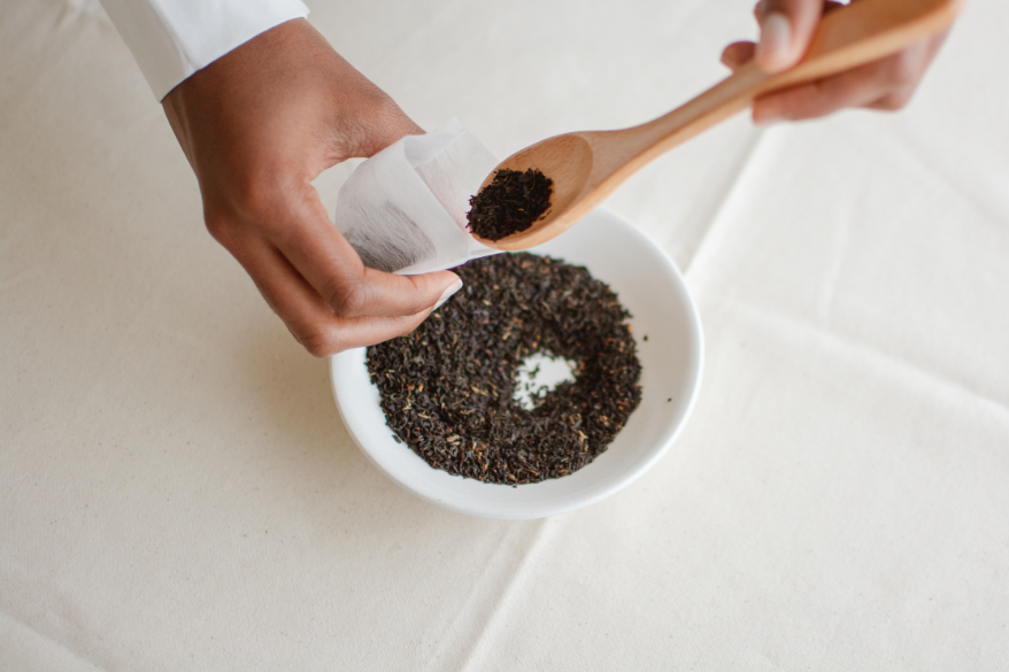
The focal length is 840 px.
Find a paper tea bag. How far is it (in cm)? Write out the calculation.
Location: (415, 202)
Opposite edges: (360, 256), (479, 140)
Apparent span = sqrt((479 - 360)**2 + (256 - 140)**2) = 166 px
Real span ~ 5.8 cm
Distance = focal length * real span / apparent span = 840 * 5.8 / 166 = 29.3 cm
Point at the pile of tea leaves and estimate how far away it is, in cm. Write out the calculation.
Location: (487, 361)
Opposite edges: (386, 415), (629, 332)
Apparent span = sqrt((629 - 386)**2 + (415 - 332)**2) = 257 px
Real span ~ 10.6 cm
Distance = focal length * real span / apparent span = 840 * 10.6 / 257 = 34.6 cm
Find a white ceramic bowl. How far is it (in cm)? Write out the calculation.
Location: (634, 439)
Opposite edges: (398, 481), (694, 309)
Apparent span = sqrt((694 - 398)**2 + (481 - 309)**2) = 342 px
Real span ~ 13.3 cm
Distance = focal length * real span / apparent span = 840 * 13.3 / 342 = 32.7 cm
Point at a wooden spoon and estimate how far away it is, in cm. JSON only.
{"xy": [719, 102], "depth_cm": 24.8}
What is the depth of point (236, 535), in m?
0.315
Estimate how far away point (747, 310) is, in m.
0.392
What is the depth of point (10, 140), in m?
0.396
